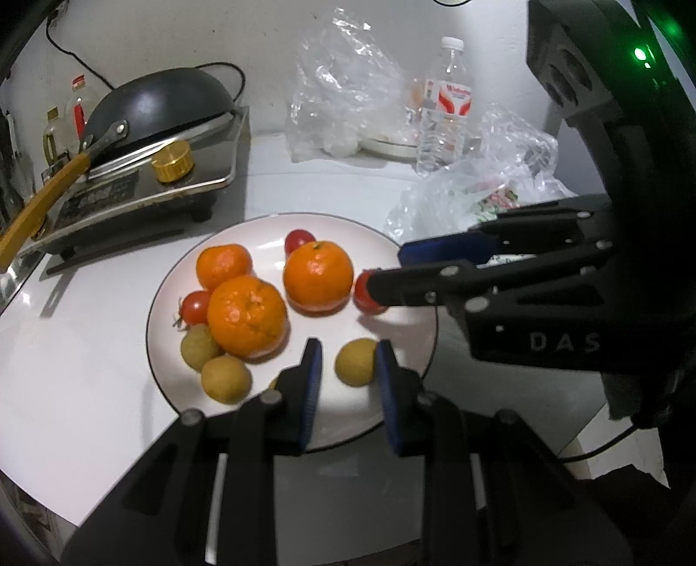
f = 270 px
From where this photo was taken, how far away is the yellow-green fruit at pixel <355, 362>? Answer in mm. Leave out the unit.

126

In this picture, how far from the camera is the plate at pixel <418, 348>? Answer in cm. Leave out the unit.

13.7

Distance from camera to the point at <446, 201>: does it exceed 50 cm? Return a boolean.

False

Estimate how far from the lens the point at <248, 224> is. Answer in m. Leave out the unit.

0.202

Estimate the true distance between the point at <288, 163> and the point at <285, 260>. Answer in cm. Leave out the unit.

25.0

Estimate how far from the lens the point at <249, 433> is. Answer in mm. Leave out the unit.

61

